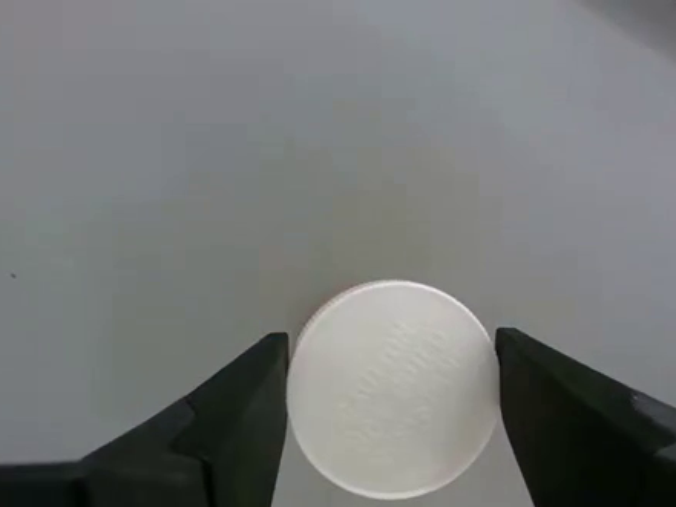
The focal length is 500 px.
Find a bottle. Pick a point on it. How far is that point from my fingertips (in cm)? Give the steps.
Where the fingertips would meet: at (402, 358), depth ≈ 10.9 cm
Bottle: at (393, 388), depth ≈ 10.3 cm
Ahead = object depth - fingertip depth = 10.3 - 10.9 = -0.6 cm
Right of the fingertips ≈ -0.3 cm
Down from the fingertips ≈ 0.5 cm
Straight-line distance = sqrt(ahead^2 + right^2 + down^2) = sqrt((-0.6)^2 + (-0.3)^2 + 0.5^2) = 0.8 cm
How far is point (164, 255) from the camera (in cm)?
16.5
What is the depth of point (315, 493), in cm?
16.9
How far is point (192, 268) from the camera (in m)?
0.166
